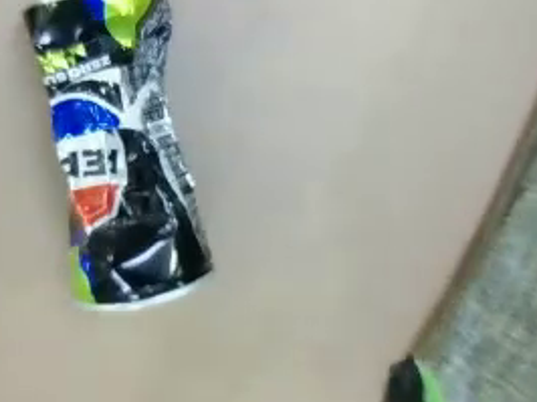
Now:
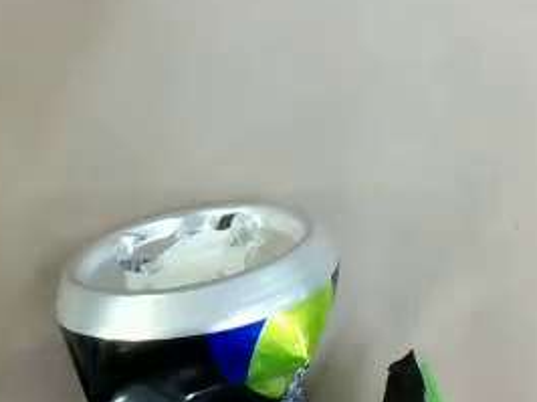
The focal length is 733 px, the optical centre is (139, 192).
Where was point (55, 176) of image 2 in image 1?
out of view
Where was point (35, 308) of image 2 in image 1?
[6, 49]
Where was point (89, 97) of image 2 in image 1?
out of view
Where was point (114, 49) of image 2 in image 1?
out of view
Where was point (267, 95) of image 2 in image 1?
out of view
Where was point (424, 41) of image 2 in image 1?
out of view
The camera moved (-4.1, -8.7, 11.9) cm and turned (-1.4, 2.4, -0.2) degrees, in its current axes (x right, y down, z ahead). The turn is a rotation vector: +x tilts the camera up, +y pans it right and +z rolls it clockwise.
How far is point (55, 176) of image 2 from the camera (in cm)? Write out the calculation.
In image 1: out of view, so can't triangulate
Depth by eye ~ 15.2 cm
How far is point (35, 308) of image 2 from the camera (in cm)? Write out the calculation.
In image 1: (6, 49)
Lens distortion: small
Without the rotation = (6, 49) rotated by (1.4, -2.4, 0.2) degrees = (-26, 28)
Parallax in y = 28 - 308 = -280 px
Pixels from centre = 28 - 192 = -164 px
Depth = (focal length * move down - pixels from centre * move ahead) / parallax = (733 * (-8.7) - (-164) * 11.9) / (-280) = (-6377.1 - (-1951.6)) / (-280) = -4425.5 / (-280) = 15.8 cm
